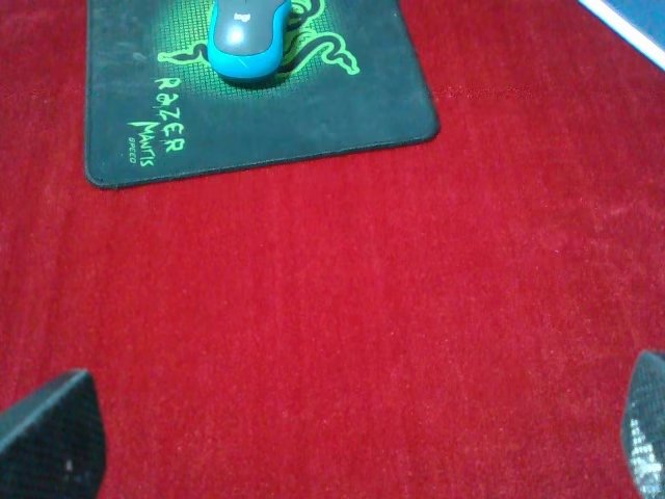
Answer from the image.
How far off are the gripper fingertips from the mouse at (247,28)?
38.3 cm
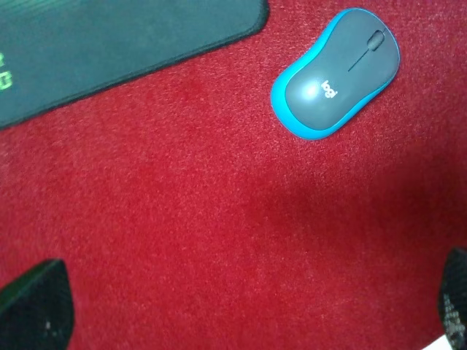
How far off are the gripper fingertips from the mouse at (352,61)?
19.9 cm
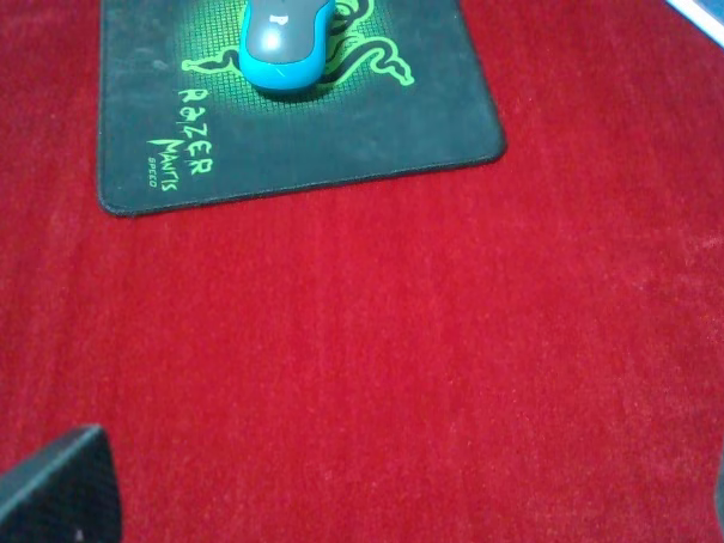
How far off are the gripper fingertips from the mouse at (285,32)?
38.3 cm
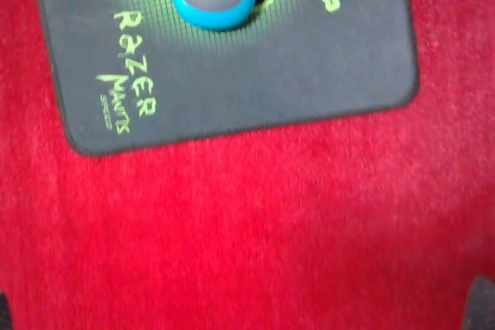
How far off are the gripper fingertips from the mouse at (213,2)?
26.0 cm
